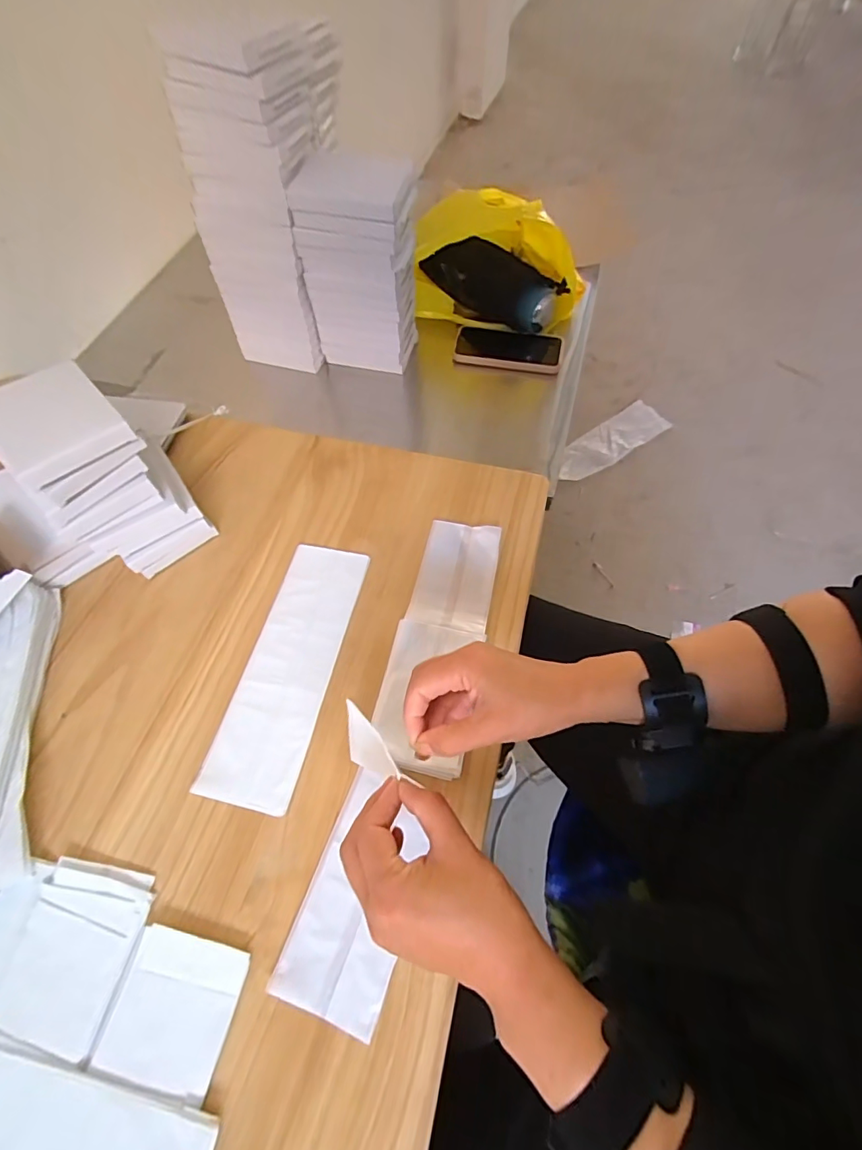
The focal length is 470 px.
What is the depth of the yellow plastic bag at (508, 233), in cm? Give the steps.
Opposite edges: (415, 284), (585, 284)
Physical size ≈ 25.7 cm
Apparent size = 585 − 415 = 170 px
Distance from the camera = focal length × physical size ÷ apparent size = 470 × 25.7 ÷ 170 = 71.1 cm
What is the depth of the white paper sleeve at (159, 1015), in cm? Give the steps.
Opposite edges: (193, 935), (140, 1088)
Physical size ≈ 11.0 cm
Apparent size = √((193 − 140)² + (1088 − 935)²) = 162 px
Distance from the camera = focal length × physical size ÷ apparent size = 470 × 11.0 ÷ 162 = 31.9 cm
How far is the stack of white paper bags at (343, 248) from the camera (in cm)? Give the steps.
Opposite edges: (350, 152), (350, 367)
Physical size ≈ 28.7 cm
Apparent size = 367 − 152 = 215 px
Distance from the camera = focal length × physical size ÷ apparent size = 470 × 28.7 ÷ 215 = 62.7 cm
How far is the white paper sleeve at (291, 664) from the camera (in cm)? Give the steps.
Opposite edges: (323, 547), (237, 806)
Physical size ≈ 25.8 cm
Apparent size = √((323 − 237)² + (806 − 547)²) = 273 px
Distance from the camera = focal length × physical size ÷ apparent size = 470 × 25.8 ÷ 273 = 44.4 cm
